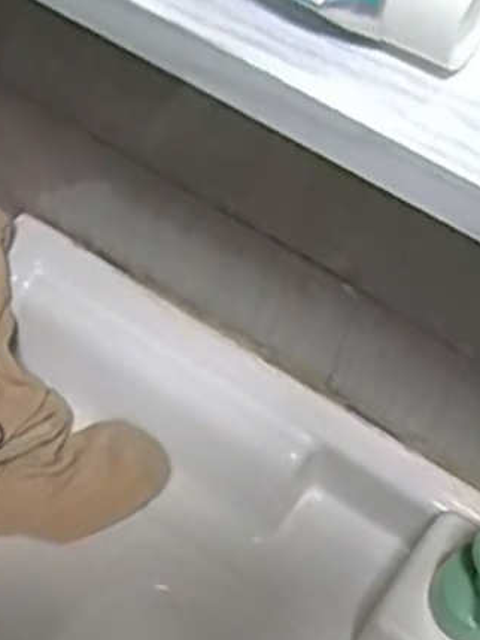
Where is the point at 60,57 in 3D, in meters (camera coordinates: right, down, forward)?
(-0.094, -0.135, 0.547)

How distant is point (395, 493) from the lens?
21.93 inches

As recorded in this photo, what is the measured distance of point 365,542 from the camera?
0.556 metres

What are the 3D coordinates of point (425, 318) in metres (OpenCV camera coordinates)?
(0.086, 0.000, 0.478)

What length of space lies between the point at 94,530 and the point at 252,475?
0.093 metres

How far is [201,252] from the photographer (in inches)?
21.86

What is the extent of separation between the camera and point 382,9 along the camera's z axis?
0.250m

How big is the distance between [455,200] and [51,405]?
36.8 centimetres

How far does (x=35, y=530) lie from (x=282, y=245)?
209 millimetres

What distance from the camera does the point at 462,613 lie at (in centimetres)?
43.7

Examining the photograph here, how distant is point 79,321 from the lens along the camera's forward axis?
584 millimetres

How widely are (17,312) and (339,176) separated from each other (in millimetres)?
218

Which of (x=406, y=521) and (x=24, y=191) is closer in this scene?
(x=406, y=521)

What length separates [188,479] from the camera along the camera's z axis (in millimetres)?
557

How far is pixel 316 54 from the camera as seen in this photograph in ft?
0.855

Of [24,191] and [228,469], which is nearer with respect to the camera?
[228,469]

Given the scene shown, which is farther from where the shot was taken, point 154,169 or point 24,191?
point 24,191

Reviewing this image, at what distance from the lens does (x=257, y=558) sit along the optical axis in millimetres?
555

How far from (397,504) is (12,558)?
0.708 feet

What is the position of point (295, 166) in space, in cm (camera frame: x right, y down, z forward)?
(2.5, -6.9, 47.6)

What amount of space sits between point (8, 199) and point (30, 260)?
0.053m
